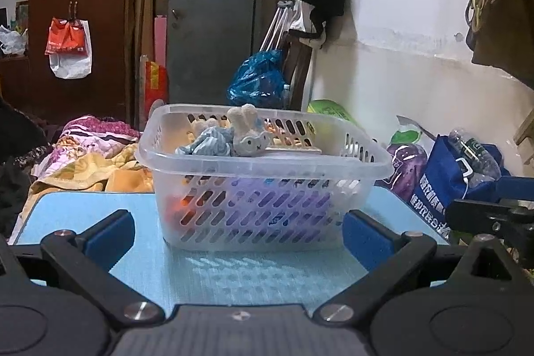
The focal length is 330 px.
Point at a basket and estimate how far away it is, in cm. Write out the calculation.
Pixel: (285, 202)
Edge pixels: (153, 175), (372, 186)
Span in pixels = √((372 - 153)² + (186 - 175)²) = 219 px
True span ≈ 23.1 cm
Depth = focal length · true span / span in pixels = 330 · 23.1 / 219 = 34.8 cm
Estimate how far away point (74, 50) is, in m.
2.051
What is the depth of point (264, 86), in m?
1.704
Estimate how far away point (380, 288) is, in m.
0.064
